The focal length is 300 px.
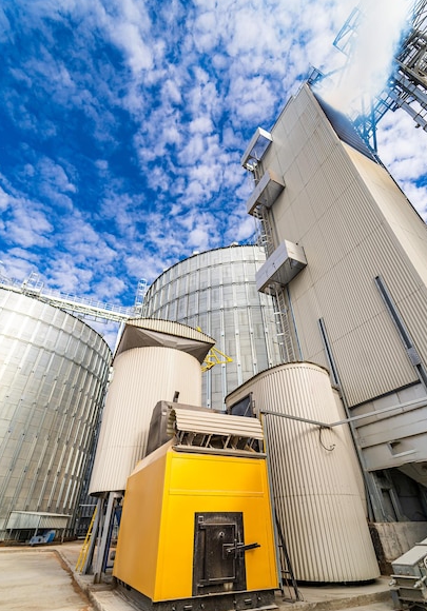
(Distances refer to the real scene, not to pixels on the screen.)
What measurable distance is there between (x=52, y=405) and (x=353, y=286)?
25.3m

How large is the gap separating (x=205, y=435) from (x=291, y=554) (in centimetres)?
471

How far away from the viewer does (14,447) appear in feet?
73.8

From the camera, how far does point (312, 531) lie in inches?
321

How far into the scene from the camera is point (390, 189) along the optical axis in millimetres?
16363

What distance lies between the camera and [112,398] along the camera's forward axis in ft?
43.8

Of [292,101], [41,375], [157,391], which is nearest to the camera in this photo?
[157,391]

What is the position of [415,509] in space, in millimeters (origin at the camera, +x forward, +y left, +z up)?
(11010, -7535, -7597)

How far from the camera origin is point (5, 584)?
880cm

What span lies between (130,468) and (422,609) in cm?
913

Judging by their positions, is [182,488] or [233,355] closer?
[182,488]

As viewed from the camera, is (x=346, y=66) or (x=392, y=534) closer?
(x=392, y=534)

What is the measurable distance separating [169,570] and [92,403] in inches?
1123

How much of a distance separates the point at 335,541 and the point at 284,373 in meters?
4.77

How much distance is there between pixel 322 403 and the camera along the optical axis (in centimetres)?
996

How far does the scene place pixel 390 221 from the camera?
41.0 ft

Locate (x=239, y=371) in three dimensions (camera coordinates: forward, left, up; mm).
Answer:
(22575, -2000, -4983)

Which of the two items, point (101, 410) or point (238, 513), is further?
point (101, 410)

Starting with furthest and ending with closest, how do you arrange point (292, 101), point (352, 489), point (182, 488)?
point (292, 101)
point (352, 489)
point (182, 488)

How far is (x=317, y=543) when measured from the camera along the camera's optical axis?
26.3 feet

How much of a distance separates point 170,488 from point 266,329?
19409 mm

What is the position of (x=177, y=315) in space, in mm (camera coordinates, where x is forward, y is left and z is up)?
(28640, 3390, -978)

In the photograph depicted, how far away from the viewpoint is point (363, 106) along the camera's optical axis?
2303cm
